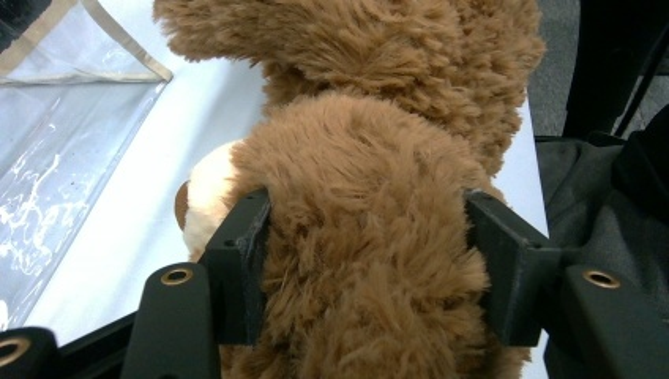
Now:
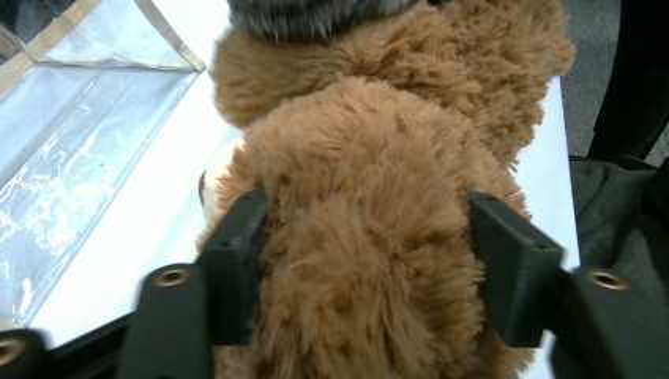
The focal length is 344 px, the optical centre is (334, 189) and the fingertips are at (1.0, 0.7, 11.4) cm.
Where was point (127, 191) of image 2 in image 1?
[101, 208]
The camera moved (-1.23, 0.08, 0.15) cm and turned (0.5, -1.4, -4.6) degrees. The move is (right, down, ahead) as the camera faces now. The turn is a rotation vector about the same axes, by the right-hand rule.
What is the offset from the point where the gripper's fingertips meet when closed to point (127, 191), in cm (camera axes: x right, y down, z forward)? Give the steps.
In image 1: (101, 208)
Lens distortion: small
With the camera's turn undone = (101, 208) rotated by (-0.5, 1.4, 4.6) degrees = (112, 193)
Parallax in x = 112 − 127 = -15 px
Pixels from centre = 112 − 334 = -222 px
Depth = (focal length × move right − pixels from centre × move ahead) ÷ parallax = (344 × (-1.23) − (-222) × 0.15) ÷ (-15) = (-423.12 − (-33.3)) ÷ (-15) = -389.82 ÷ (-15) = 26.0 cm
Right of the camera ≈ -15.9 cm
Down from the camera ≈ 0.2 cm
From the fingertips = (right, down, depth) − fingertips = (-15.9, 0.2, 26.0) − (1.0, 0.7, 11.4) = (-16.9, -0.5, 14.6) cm
Between the fingers? no
